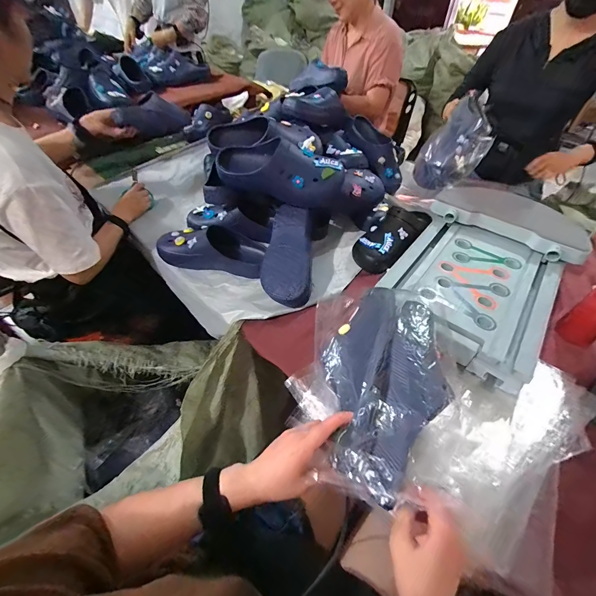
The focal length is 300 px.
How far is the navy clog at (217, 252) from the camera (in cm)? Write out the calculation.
Endpoints: (156, 241), (264, 257)
Physical size ≈ 26.2 cm
Apparent size = √((264 - 156)² + (257 - 241)²) = 109 px
Depth = focal length · physical size / apparent size = 300 · 26.2 / 109 = 72.1 cm
